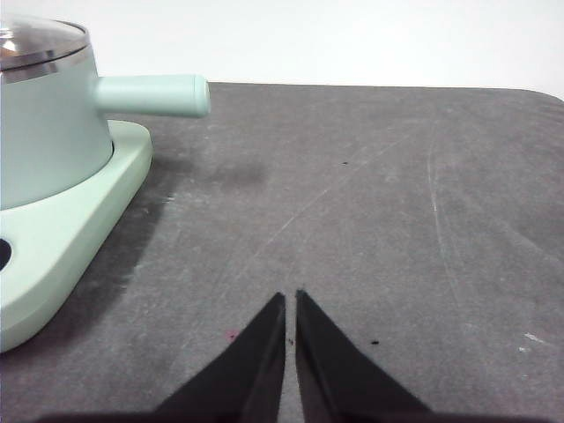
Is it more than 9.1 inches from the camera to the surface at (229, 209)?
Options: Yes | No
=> Yes
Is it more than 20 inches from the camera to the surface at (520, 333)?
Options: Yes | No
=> No
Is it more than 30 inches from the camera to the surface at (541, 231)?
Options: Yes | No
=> No
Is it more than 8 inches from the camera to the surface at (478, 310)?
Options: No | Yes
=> Yes
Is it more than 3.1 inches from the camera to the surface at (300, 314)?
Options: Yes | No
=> Yes
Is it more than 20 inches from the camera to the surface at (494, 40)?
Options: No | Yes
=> Yes
